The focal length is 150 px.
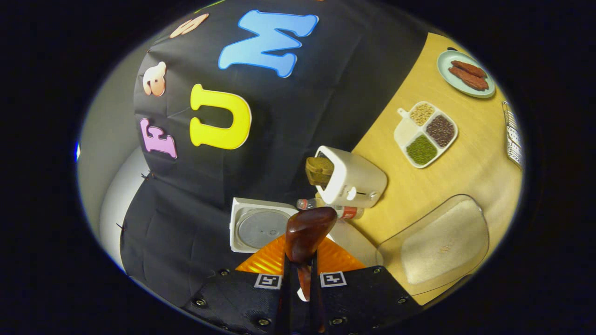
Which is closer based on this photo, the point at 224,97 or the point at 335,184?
the point at 335,184

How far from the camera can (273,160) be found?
2.176 ft

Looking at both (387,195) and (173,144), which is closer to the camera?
(387,195)

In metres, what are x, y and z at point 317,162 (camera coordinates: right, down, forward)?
(0.053, -0.029, 0.430)

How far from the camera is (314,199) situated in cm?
40.3

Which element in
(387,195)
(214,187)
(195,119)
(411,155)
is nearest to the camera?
(411,155)

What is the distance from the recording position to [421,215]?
24.5 centimetres

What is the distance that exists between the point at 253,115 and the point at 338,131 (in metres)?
0.338

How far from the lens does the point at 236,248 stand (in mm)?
412

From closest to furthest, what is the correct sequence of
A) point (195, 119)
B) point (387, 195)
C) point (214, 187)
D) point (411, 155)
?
1. point (411, 155)
2. point (387, 195)
3. point (195, 119)
4. point (214, 187)

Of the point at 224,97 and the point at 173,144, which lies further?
the point at 173,144

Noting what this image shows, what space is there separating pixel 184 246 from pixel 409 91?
1724 millimetres

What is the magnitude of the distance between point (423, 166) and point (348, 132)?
1.175 ft

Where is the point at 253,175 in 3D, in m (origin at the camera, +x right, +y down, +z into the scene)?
(-0.224, 0.023, 0.713)

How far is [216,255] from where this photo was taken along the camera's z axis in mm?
926

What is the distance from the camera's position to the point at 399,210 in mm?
316

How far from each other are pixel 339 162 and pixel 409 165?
19.6 cm

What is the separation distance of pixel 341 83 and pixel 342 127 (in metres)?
0.200

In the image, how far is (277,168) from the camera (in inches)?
27.17

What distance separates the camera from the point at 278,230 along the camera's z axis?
0.464 metres

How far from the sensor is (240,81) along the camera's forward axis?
0.409 m

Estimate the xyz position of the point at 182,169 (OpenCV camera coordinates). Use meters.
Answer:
(-0.663, -0.010, 0.666)

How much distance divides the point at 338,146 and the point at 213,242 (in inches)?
45.32
